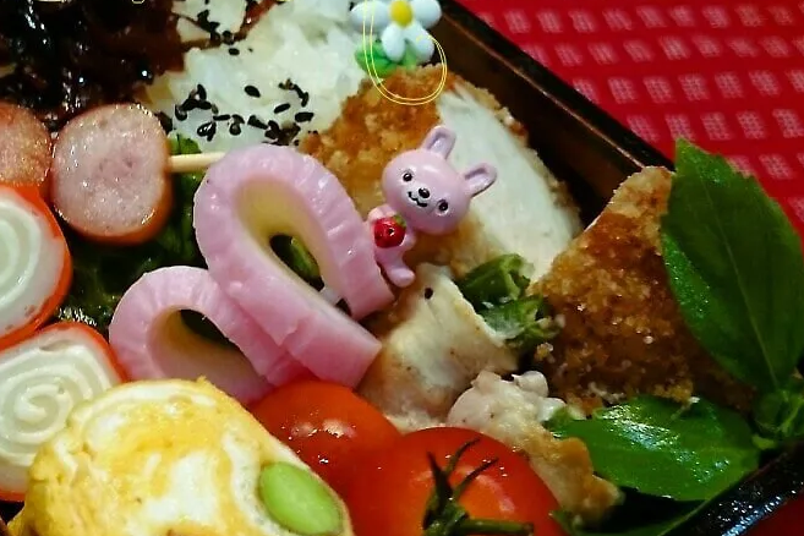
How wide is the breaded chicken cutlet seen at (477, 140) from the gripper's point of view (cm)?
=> Around 3.2 centimetres, I'd say.
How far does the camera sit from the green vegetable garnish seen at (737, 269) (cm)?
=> Depth: 26.8 centimetres.
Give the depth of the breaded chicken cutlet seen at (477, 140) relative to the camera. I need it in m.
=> 0.327 metres from the camera.
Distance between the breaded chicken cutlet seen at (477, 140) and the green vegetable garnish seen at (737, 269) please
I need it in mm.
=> approx 70 millimetres
